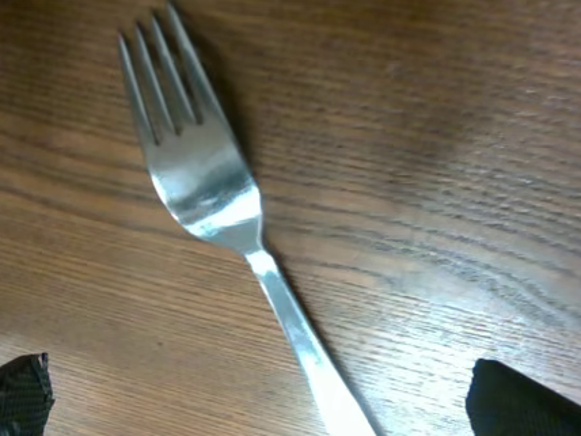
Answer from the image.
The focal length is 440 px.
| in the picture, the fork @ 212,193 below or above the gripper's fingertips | above |
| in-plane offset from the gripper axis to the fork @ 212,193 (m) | 0.012 to the left / 0.025 up |
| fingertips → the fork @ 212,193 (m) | 0.053 |
